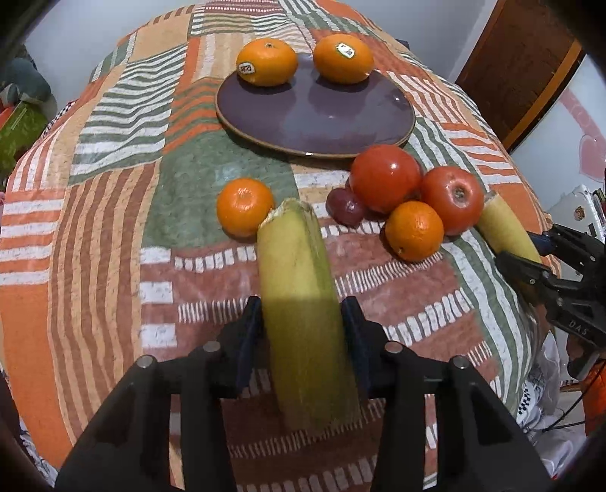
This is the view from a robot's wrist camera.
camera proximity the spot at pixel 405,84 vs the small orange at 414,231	The small orange at 414,231.
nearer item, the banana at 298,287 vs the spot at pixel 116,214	The banana at 298,287.
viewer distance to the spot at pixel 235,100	179 mm.
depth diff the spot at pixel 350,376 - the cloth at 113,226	-36 mm.
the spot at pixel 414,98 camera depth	221 mm.
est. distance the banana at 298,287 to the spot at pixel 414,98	272 mm.
